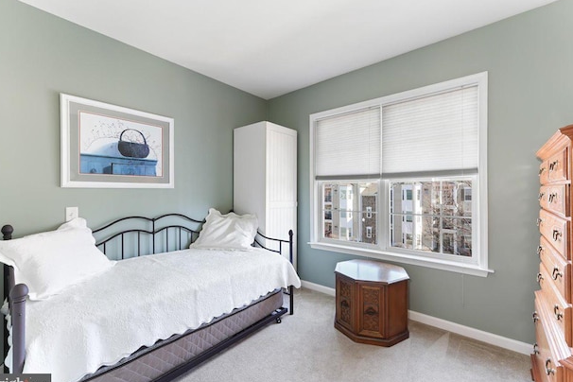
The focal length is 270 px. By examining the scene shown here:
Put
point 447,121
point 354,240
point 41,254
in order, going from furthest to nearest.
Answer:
1. point 354,240
2. point 447,121
3. point 41,254

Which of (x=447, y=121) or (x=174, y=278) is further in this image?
(x=447, y=121)

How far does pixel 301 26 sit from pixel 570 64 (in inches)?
77.1

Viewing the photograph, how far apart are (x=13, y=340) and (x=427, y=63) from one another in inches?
133

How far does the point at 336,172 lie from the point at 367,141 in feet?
1.69

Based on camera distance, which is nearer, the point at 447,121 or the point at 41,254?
the point at 41,254

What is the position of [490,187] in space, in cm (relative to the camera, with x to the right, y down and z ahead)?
(167, -3, 216)

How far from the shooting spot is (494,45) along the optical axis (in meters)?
2.15

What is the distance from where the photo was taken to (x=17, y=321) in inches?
44.9

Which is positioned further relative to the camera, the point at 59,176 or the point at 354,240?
the point at 354,240

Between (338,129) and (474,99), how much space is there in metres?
1.34

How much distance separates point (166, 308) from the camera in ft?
5.46

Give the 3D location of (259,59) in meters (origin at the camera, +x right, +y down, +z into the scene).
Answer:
(-0.28, -1.36, 2.75)

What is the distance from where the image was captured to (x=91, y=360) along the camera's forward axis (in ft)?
4.34

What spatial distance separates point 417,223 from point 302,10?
2144 millimetres

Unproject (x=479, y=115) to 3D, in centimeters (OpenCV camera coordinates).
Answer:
(161, -62, 220)

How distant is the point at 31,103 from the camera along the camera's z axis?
1.98 metres

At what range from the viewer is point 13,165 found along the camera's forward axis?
190cm

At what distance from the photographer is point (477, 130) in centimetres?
223

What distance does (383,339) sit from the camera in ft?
7.01

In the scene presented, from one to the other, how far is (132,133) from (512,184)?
10.7 ft

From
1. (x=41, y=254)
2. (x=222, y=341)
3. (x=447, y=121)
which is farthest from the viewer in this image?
(x=447, y=121)

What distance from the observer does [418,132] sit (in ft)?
8.40
